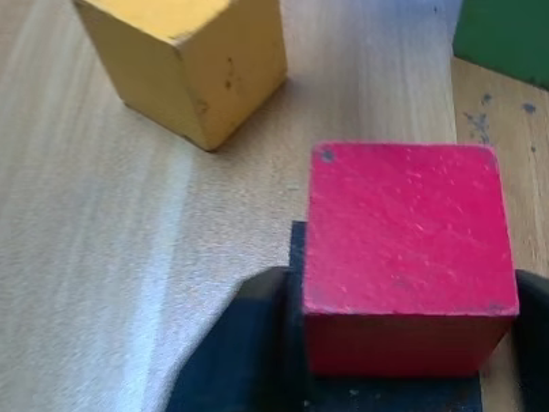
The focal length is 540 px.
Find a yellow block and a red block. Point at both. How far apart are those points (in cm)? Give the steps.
Yellow block: pixel (182, 12), depth ≈ 13.6 cm
Red block: pixel (411, 295), depth ≈ 10.0 cm
Gap across the image ≈ 8.8 cm
Depth gap = 13.6 − 10.0 = 3.6 cm
Total distance = √(gap across the image² + depth gap²) = √(8.8² + 3.6²) = 9.5 cm
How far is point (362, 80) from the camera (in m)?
0.180
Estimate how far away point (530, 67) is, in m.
0.176
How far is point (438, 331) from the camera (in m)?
0.105
